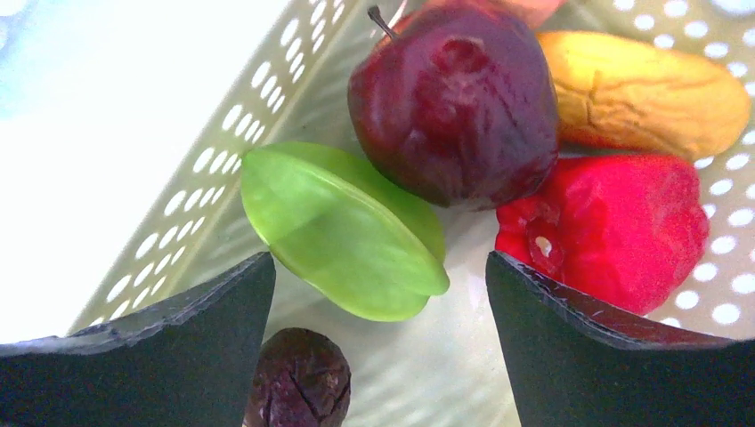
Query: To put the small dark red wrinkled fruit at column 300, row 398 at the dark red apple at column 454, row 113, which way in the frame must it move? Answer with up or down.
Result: up
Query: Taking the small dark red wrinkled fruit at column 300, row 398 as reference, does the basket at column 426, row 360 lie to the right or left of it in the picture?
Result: right
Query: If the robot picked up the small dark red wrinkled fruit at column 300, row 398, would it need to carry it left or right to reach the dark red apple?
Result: right
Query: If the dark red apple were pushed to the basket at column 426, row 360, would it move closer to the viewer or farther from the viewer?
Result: farther
